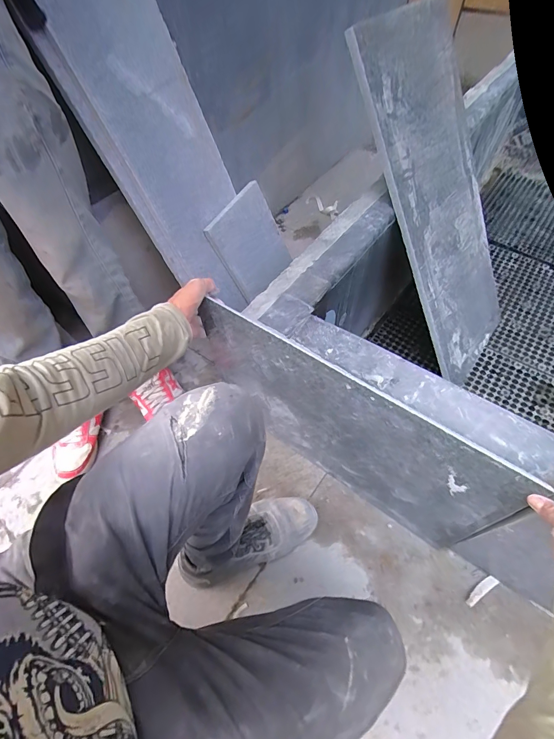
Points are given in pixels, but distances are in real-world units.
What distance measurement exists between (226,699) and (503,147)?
87.76 inches

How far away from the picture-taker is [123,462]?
372 mm

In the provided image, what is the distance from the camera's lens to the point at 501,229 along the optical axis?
1.565m

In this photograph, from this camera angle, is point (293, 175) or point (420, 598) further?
point (293, 175)

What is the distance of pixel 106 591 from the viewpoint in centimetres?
36.5

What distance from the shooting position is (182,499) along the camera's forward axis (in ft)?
1.192

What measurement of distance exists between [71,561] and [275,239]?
76.1 centimetres

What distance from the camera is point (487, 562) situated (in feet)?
2.242

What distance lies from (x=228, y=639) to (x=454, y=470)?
36.2cm

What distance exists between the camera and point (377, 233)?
31.95 inches

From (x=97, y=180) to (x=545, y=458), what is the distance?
923 mm

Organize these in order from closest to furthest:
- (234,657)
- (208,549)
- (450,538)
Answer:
1. (234,657)
2. (208,549)
3. (450,538)

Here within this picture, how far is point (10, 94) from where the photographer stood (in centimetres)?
44.6

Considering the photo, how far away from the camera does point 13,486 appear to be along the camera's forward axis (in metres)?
0.865

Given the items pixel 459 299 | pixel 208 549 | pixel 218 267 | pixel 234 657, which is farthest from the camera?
pixel 459 299

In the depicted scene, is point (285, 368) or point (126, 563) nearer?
point (126, 563)

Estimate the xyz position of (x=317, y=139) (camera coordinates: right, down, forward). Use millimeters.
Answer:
(146, -834, 1342)

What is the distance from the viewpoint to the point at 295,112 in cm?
113.9

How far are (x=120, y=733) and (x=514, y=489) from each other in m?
0.466

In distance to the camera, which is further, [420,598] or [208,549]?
[420,598]

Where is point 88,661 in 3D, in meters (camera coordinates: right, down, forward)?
(-0.161, 0.249, 0.302)

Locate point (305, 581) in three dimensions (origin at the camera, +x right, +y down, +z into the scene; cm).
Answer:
(5.8, 42.6, 72.2)

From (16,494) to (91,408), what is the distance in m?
0.644
